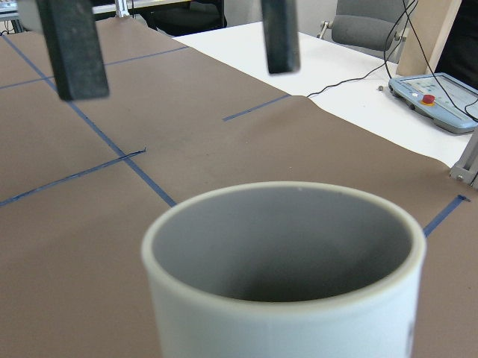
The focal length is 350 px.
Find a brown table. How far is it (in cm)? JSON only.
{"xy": [81, 245], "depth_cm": 42.1}
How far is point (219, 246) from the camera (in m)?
0.130
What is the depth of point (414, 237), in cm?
11.7
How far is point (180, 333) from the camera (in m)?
0.091
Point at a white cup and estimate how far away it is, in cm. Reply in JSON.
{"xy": [284, 314], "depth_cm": 7.8}
